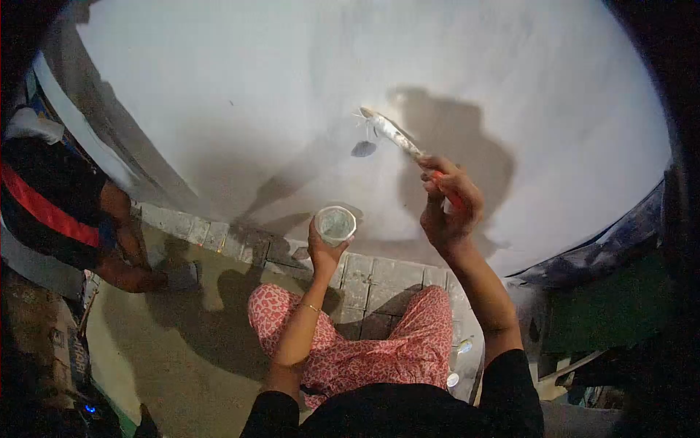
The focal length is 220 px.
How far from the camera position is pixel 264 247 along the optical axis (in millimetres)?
909

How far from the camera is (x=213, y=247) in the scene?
897mm

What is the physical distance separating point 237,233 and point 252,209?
0.262 m

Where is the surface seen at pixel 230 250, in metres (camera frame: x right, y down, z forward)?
(-0.471, 0.127, 0.897)

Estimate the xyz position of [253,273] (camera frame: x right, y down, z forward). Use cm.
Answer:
(-34.8, 21.6, 86.6)

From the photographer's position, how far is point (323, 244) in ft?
1.580

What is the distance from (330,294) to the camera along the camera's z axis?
848 millimetres

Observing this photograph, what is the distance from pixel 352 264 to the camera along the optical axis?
88.5 centimetres

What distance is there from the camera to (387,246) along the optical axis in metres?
0.893

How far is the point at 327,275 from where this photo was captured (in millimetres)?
464

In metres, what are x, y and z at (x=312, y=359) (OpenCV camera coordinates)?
(-0.056, 0.305, 0.425)

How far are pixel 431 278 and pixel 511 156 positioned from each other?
658mm

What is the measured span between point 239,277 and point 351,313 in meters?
0.478

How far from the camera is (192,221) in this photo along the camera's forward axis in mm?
953

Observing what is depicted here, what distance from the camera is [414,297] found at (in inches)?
29.30

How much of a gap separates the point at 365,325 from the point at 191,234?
2.899 ft
